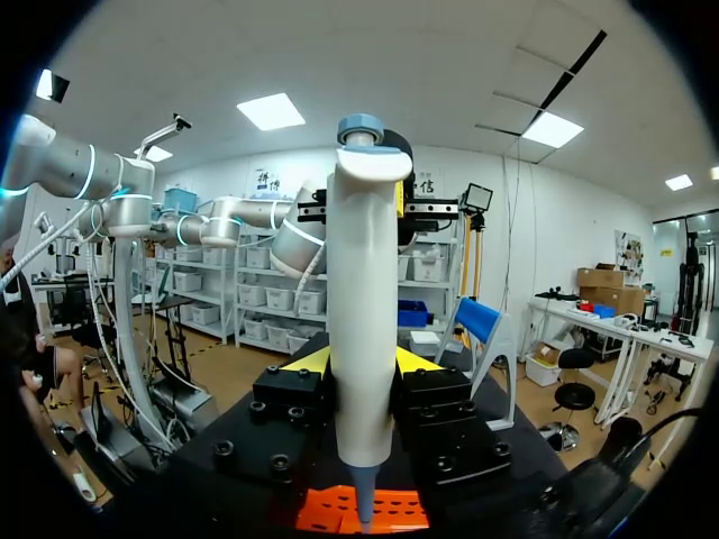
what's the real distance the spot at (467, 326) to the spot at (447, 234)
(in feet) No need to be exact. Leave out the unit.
6
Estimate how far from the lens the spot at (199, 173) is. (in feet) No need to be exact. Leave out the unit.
10
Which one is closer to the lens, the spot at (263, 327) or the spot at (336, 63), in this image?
spot at (336, 63)
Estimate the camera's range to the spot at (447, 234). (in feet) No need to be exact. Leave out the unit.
7
